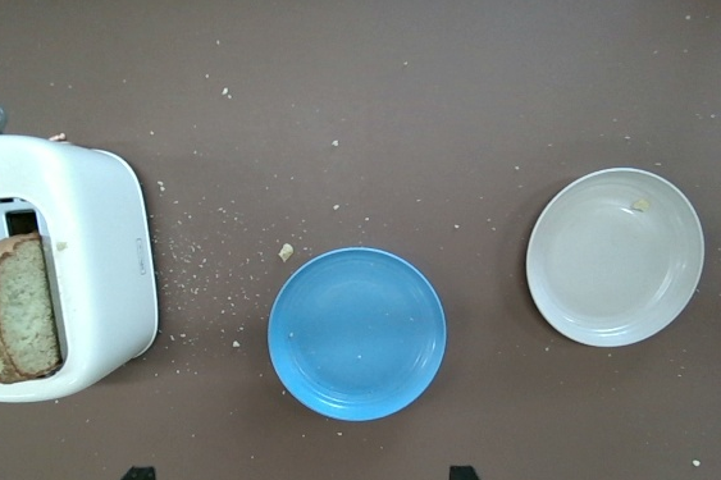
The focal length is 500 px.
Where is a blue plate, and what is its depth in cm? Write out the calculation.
Pixel: (359, 319)
Edge pixels: (268, 334), (445, 334)
Apparent size = 445 - 268 = 177 px
Real size ~ 19.7 cm
Depth = focal length * real size / apparent size = 500 * 19.7 / 177 = 55.6 cm
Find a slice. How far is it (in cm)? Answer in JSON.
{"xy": [12, 316], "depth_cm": 36.8}
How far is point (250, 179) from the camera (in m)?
0.548
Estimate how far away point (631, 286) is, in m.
0.558
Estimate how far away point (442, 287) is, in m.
0.567
